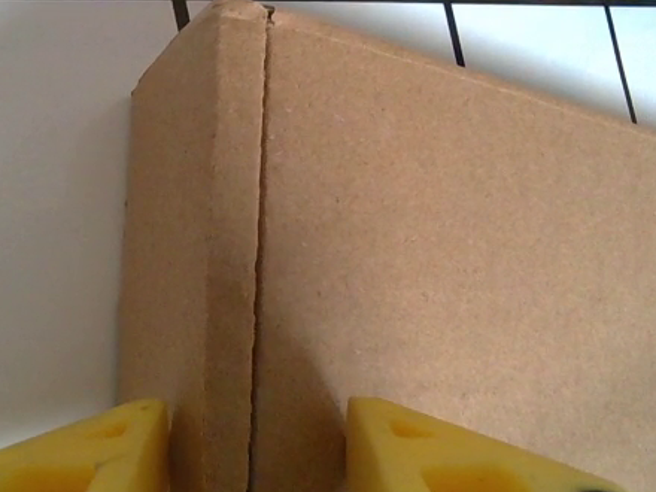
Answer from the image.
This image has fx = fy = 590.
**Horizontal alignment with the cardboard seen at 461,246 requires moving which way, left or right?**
right

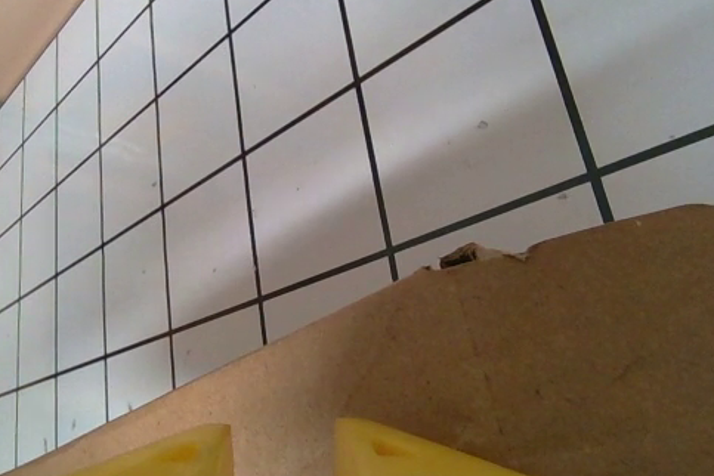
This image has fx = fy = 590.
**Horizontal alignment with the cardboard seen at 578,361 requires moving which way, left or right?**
right

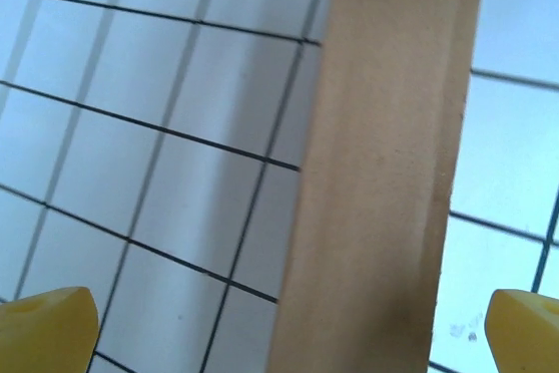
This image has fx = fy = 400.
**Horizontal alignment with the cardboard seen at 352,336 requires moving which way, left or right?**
right

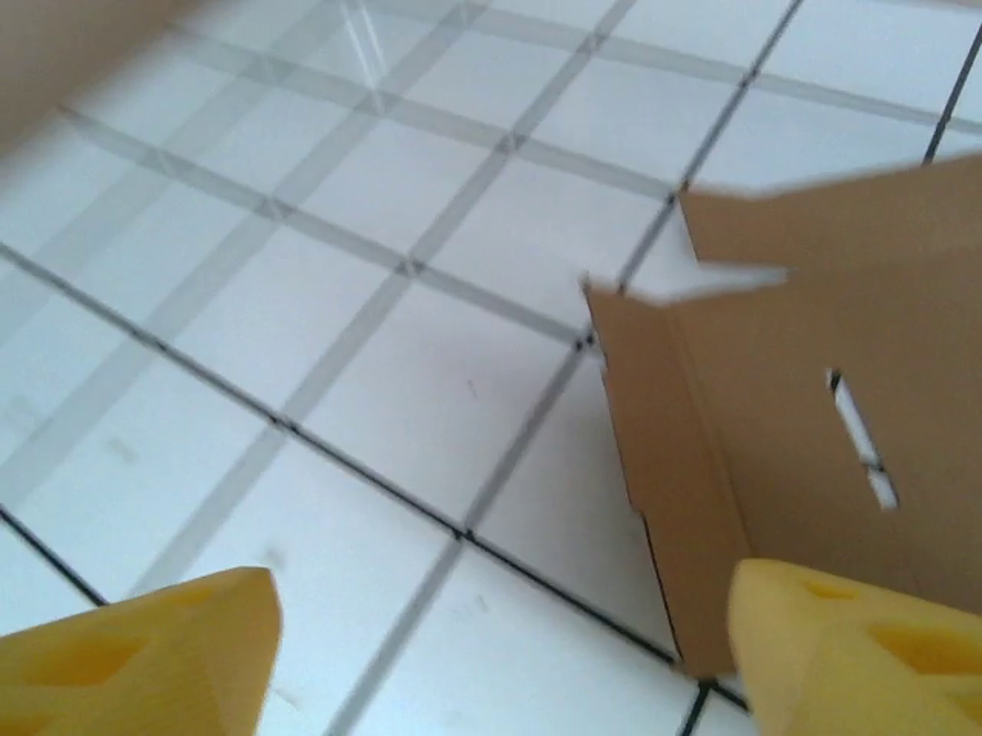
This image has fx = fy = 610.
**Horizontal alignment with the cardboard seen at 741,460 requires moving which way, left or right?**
right

